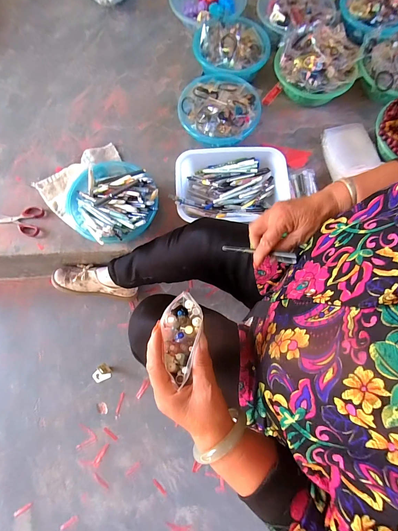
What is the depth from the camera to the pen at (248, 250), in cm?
41.1
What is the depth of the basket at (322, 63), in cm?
79.7
